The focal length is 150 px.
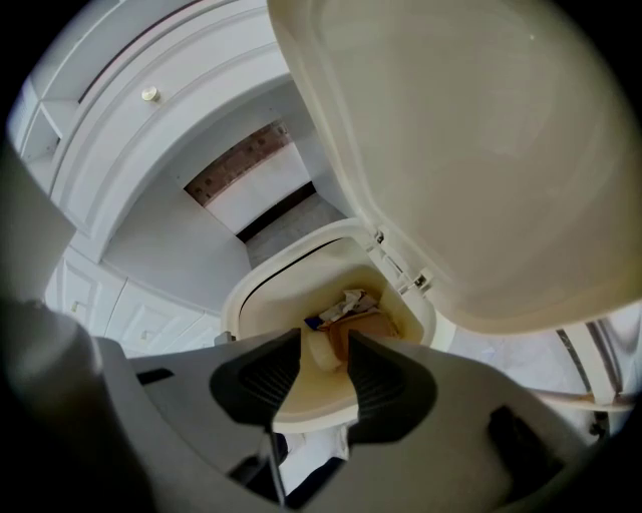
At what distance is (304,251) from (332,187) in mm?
580

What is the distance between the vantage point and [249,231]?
94.6 cm

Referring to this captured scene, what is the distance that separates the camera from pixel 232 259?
2.282 feet

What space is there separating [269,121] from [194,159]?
15.78 inches

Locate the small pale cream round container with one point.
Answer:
[318,356]

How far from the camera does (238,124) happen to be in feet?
1.682

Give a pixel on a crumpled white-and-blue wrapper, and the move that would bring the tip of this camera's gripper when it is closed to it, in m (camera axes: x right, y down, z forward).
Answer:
(345, 305), offset (0.073, 0.083, 0.293)

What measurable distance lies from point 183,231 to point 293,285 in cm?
51.0

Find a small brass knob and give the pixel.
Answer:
(150, 95)

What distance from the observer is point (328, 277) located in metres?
0.301

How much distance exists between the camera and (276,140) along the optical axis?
696 mm

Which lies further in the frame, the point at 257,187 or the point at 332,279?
the point at 257,187

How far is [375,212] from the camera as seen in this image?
159mm

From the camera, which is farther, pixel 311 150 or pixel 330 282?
pixel 311 150

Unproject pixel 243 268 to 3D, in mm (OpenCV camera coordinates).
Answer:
(-411, 67, 745)

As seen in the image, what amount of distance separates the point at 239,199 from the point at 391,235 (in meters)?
0.903

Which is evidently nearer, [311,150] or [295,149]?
[311,150]

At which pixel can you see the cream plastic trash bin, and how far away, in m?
(244, 288), 0.209 m

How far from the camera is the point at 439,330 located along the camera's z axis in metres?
0.117

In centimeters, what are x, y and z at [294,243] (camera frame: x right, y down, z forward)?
(-3.9, -1.6, 21.5)

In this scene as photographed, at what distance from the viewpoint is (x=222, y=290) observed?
48.8cm
